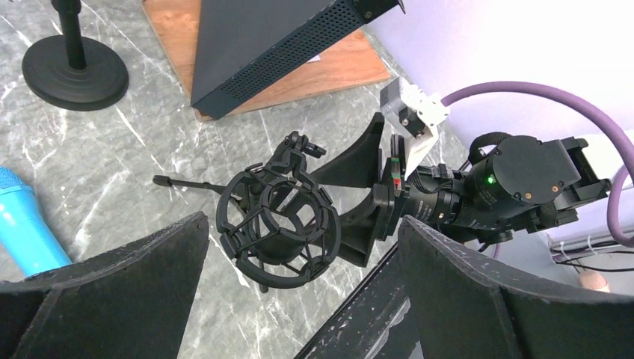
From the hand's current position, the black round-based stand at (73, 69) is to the left.
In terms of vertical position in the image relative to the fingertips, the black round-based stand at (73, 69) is further up.
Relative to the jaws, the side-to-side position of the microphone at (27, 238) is 26.4 cm to the left.
